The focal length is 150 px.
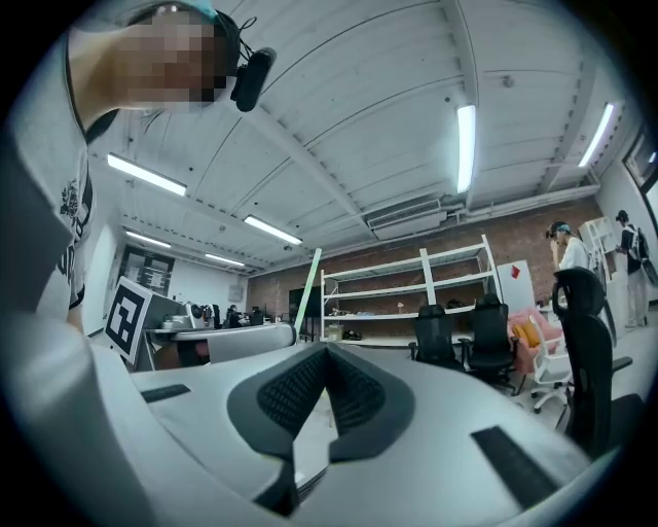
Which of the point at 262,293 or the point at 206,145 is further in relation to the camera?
the point at 262,293

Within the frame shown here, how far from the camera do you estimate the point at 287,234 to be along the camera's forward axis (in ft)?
8.186

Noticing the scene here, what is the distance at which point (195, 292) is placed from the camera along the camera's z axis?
3865mm

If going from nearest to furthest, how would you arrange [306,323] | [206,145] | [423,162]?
1. [206,145]
2. [423,162]
3. [306,323]

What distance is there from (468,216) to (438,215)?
21.25 inches

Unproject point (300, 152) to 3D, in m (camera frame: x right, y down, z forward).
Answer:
(-0.281, -1.095, 1.348)

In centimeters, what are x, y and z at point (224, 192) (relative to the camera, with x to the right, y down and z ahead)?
(-150.1, -100.1, 187.8)

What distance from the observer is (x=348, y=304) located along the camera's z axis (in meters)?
3.030

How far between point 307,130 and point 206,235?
3.188m

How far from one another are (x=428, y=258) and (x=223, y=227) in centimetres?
370.3

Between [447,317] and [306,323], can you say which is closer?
[447,317]

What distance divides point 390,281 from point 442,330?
4.423 feet

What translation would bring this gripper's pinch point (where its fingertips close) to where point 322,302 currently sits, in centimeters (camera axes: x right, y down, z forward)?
(-11.3, 67.0, 266.4)

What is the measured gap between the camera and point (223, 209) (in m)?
2.216

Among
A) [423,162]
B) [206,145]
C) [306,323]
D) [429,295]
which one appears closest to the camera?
[206,145]

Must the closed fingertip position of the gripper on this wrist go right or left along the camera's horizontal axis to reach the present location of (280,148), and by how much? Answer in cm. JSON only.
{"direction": "left", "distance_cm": 50.8}

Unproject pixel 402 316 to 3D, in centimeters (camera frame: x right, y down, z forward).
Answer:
(101.7, 74.7, 196.3)

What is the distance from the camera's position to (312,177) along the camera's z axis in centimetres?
180.5

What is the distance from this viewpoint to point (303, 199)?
86.05 inches

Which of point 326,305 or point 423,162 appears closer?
point 423,162

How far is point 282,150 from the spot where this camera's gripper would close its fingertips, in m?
1.871

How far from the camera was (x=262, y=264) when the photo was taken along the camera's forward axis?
4670 mm

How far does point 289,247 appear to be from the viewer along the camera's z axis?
10.026 ft

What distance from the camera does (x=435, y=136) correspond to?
117.3cm

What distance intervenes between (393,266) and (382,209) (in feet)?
3.166

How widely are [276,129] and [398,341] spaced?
9.642 feet

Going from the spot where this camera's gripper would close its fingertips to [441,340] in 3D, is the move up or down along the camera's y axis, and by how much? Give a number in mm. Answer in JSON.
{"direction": "down", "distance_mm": 807}
